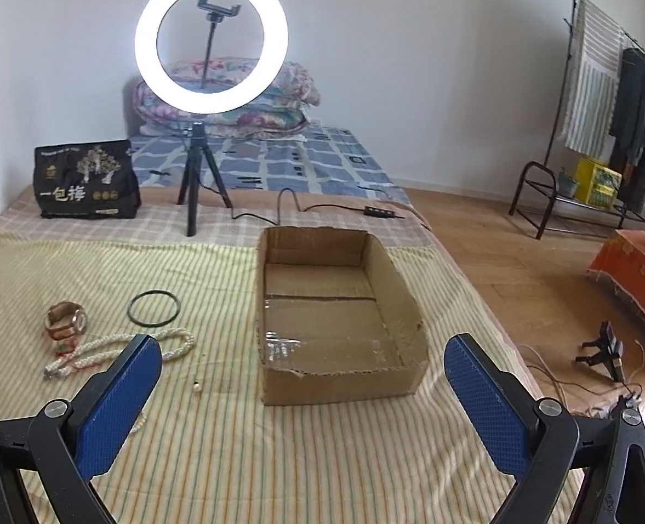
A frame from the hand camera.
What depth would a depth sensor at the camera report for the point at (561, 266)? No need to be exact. 1.4 metres
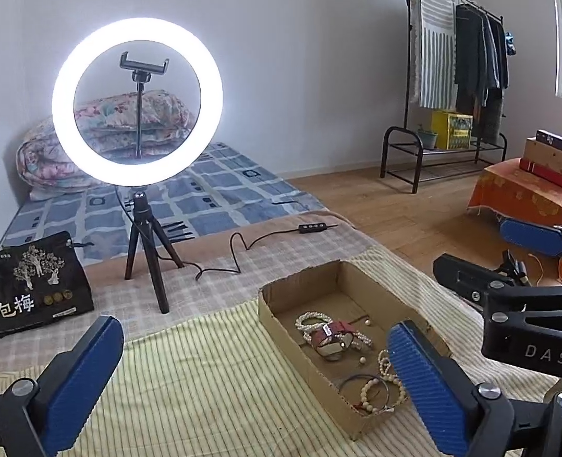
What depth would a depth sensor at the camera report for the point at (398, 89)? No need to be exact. 2.2 metres
